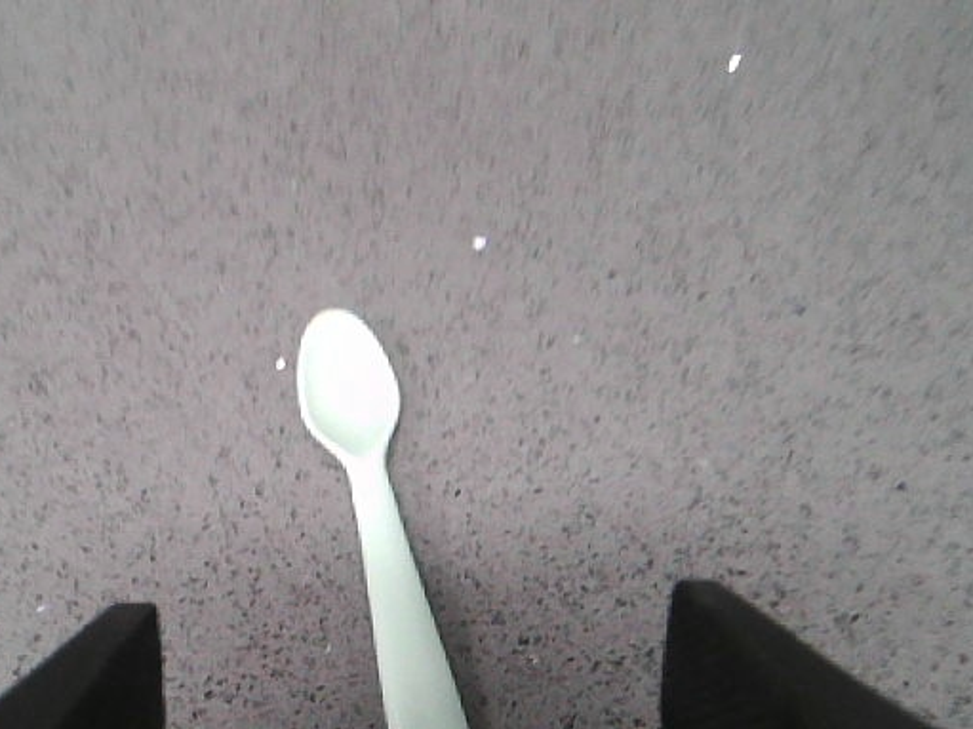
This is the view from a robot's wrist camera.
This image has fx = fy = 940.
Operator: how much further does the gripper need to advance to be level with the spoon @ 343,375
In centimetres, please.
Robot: 20.2 cm
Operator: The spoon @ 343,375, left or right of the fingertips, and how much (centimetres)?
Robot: left by 1.9 cm
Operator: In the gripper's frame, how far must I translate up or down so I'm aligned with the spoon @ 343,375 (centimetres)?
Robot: down by 3.2 cm
